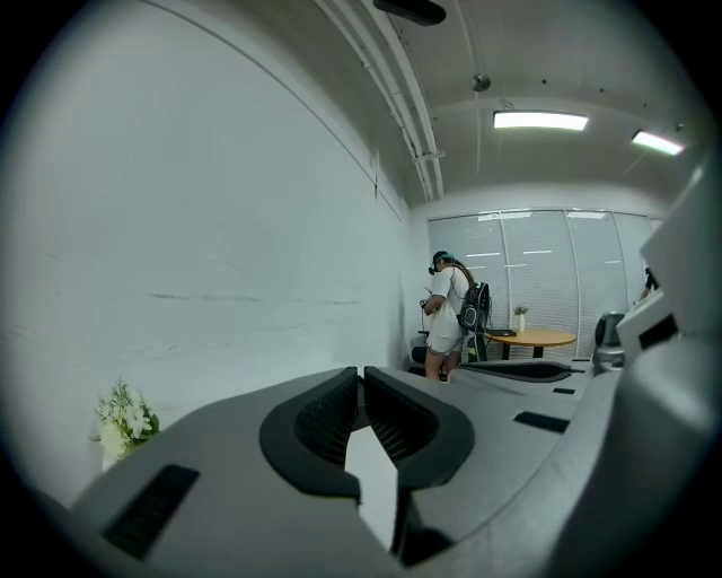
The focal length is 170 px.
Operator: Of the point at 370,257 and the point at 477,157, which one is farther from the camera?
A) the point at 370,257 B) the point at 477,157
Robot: B) the point at 477,157
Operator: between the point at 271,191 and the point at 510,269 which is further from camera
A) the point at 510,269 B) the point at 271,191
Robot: A) the point at 510,269
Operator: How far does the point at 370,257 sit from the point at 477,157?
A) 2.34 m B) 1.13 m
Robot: A) 2.34 m
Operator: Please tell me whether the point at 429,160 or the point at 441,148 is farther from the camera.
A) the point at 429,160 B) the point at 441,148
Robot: B) the point at 441,148
